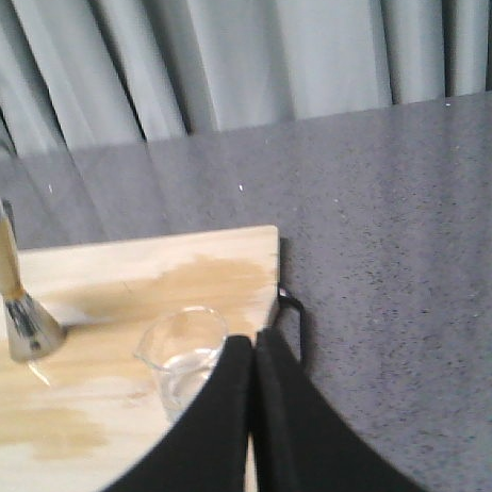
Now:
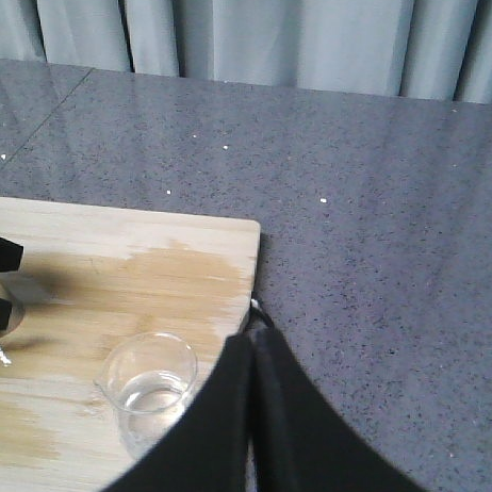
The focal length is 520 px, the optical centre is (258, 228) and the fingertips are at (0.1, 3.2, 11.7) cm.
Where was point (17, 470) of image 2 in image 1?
[68, 459]
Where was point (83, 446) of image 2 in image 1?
[130, 431]
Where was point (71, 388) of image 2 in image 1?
[115, 385]
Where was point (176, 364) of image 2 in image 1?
[215, 342]
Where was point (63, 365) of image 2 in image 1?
[106, 369]
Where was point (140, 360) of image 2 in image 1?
[179, 341]
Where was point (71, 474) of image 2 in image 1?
[121, 456]
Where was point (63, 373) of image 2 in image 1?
[106, 375]
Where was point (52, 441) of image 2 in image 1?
[100, 431]
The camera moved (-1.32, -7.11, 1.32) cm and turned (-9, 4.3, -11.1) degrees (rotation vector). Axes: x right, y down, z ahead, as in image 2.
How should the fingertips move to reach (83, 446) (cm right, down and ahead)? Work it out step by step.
Same point in image 1: (130, 431)
Lens distortion: small
Corrected for the turn = (130, 431) rotated by (9, -4.3, 11.1) degrees = (66, 315)
Shift in y = 315 - 446 = -131 px
Pixels from centre = 315 - 228 = 87 px
Depth = (focal length * move down - pixels from centre * move ahead) / shift = (520 * (-7.11) - 87 * 1.32) / (-131) = (-3697.2 - 114.84) / (-131) = -3812.04 / (-131) = 29.1 cm
Right of the camera: about -9.7 cm
Down from the camera: about 12.1 cm
Offset = (right, down, depth) - fingertips = (-9.7, 12.1, 29.1) - (0.1, 3.2, 11.7) = (-9.8, 8.9, 17.4) cm
Between the fingers? no
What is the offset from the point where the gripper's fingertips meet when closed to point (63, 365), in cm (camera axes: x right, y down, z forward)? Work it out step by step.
Same point in image 1: (106, 369)
Lens distortion: small
Corrected for the turn = (106, 369) rotated by (9, -4.3, 11.1) degrees = (50, 252)
Shift in y = 252 - 365 = -113 px
Pixels from centre = 252 - 228 = 24 px
Depth = (focal length * move down - pixels from centre * move ahead) / shift = (520 * (-7.11) - 24 * 1.32) / (-113) = (-3697.2 - 31.68) / (-113) = -3728.88 / (-113) = 33.0 cm
Right of the camera = (x - centre x) * depth / focal length = (63 - 258) * 33.0 / 520 = -12.4 cm
Down from the camera = (y - centre y) * depth / focal length = (365 - 228) * 33.0 / 520 = 8.7 cm
Offset = (right, down, depth) - fingertips = (-12.4, 8.7, 33.0) - (0.1, 3.2, 11.7) = (-12.5, 5.5, 21.3) cm
Between the fingers? no
